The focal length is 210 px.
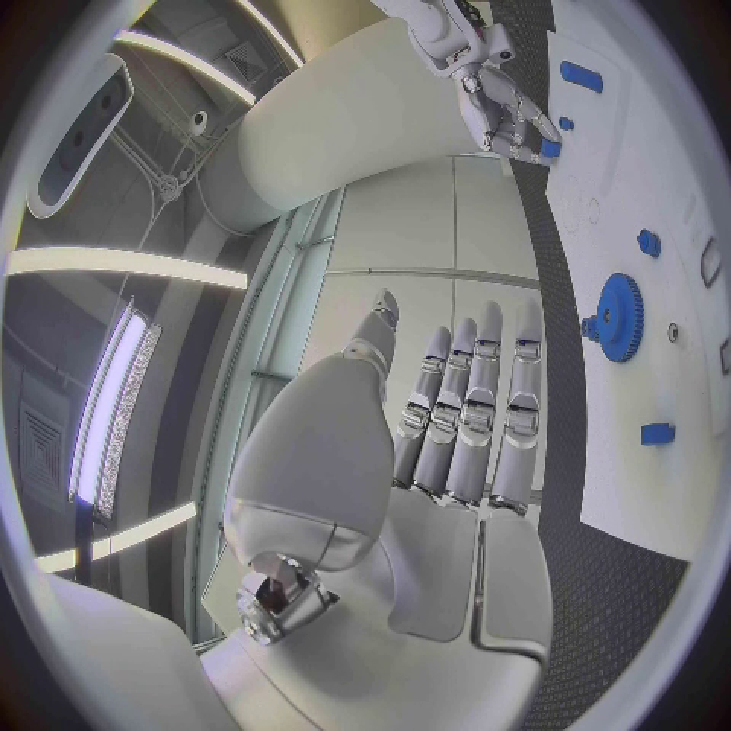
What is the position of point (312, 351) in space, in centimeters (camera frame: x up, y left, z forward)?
(9.3, 34.4, 126.3)

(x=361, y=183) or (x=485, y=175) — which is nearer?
(x=485, y=175)

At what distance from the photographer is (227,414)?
63.65 inches

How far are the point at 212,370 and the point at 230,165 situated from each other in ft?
4.44

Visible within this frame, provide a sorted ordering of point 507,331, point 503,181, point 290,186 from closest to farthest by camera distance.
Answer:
point 507,331 < point 503,181 < point 290,186

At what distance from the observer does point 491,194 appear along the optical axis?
1.05 m

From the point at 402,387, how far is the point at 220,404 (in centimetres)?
157.4

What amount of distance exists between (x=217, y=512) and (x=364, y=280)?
214.6cm

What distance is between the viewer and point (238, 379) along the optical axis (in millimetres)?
1691

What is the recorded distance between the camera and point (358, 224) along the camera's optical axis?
135.1 cm

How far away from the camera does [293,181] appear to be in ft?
4.19

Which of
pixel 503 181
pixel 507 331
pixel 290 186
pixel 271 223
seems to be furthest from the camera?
pixel 271 223

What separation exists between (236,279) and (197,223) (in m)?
0.75

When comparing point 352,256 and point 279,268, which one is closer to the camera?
point 352,256

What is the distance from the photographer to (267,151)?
102.2 centimetres

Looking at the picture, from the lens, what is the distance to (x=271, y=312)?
193.8 cm

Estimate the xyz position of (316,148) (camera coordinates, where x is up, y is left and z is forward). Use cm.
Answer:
(119.2, 34.9, 106.1)

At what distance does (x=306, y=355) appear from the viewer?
49.41 inches

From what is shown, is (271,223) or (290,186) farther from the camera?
(271,223)

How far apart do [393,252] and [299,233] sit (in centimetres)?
136.6

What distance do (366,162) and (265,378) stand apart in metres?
1.70

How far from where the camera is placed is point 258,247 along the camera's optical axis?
5.645 feet

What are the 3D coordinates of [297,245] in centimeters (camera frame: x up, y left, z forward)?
(108.5, 76.8, 203.5)
